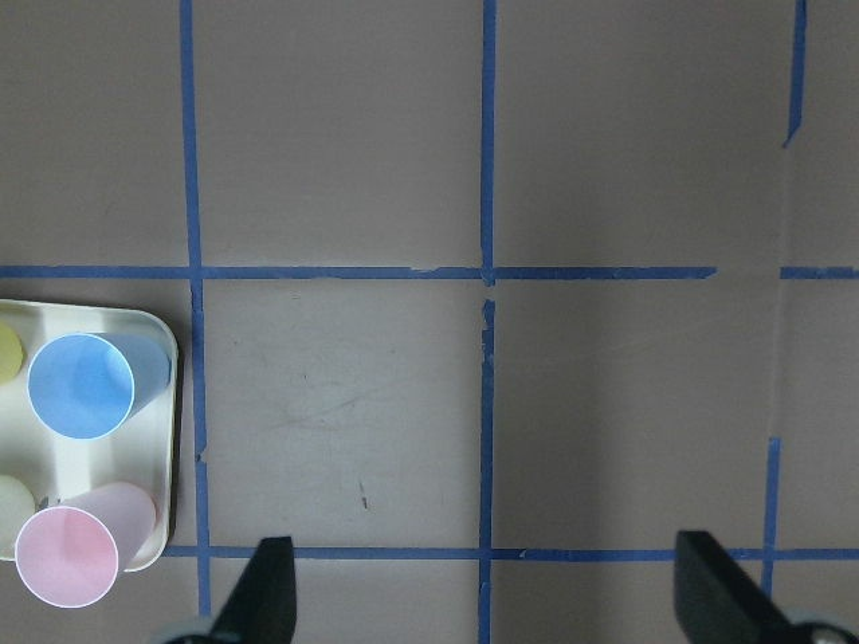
The light-blue cup at [90, 381] is how far from the camera in millimeters? Reply in plain English. I'd estimate 493 millimetres.
teleop check: sideways distance from claw to the light-blue cup at [90, 381] in millimeters? Reply in plain English. Should be 287 millimetres left.
